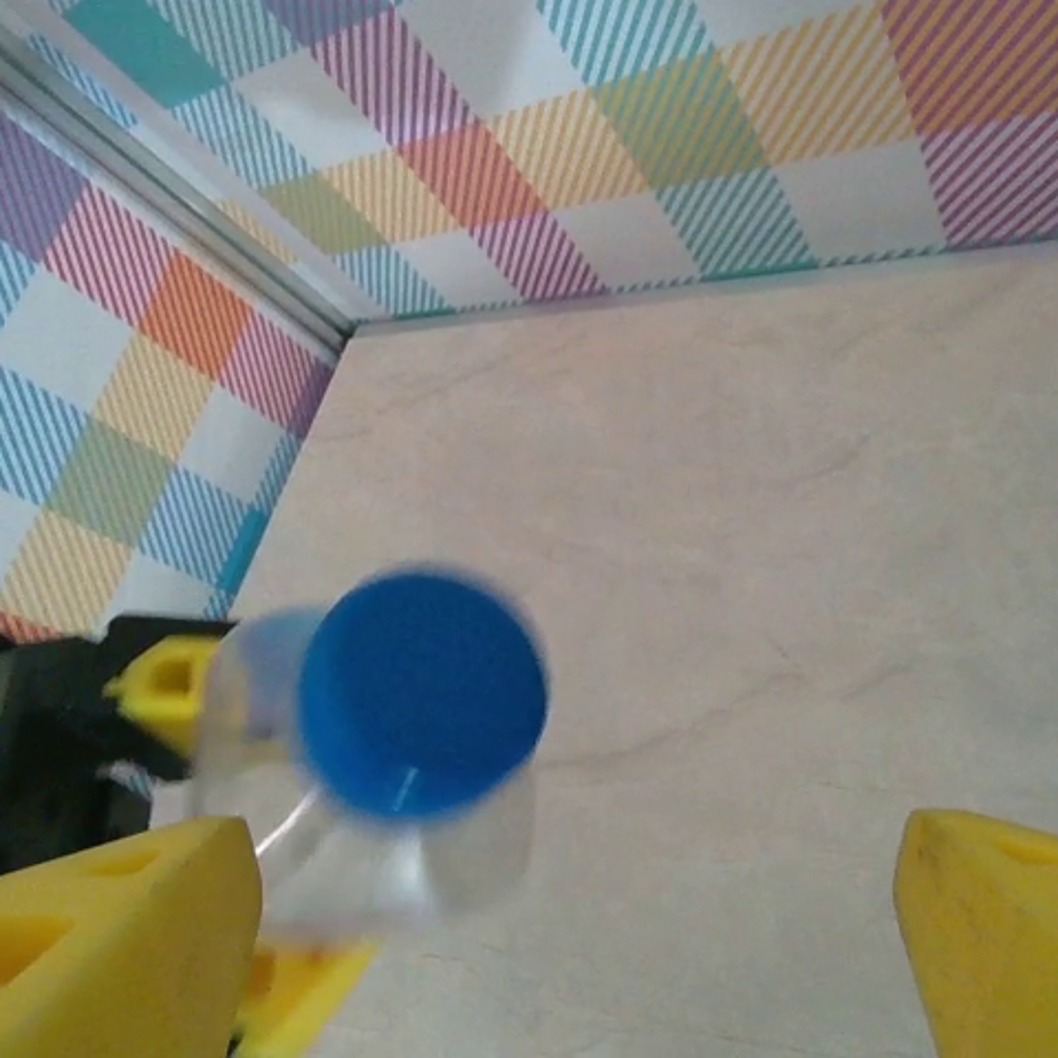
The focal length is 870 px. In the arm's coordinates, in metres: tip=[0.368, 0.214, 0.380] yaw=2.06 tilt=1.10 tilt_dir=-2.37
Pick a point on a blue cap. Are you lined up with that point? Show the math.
Blue cap: at (422, 695)
Where the gripper would land if it went straight down: (1001, 1021)
Gap right in the image ≈ -0.015 m
Gap up in the image ≈ 0.018 m
Image right, in the arm's axes = (cos(yaw), sin(yaw)) = (cos(2.06), sin(2.06)) = (-0.470, 0.883)
Image up, in the arm's axes = (-sin(yaw), cos(yaw)) = (-0.883, -0.470)
Move = gap right × image right + gap up × image up = -0.015 × (-0.470, 0.883) + 0.018 × (-0.883, -0.470) = (-0.009, -0.022) m
New position = tip + move = (0.368, 0.214) + (-0.009, -0.022) = (0.359, 0.192) m
Length of the move = √((-0.009)² + (-0.022)²) = 0.024 m
Lined up (within 0.02 m)? 0.024 ≥ 0.02, so no
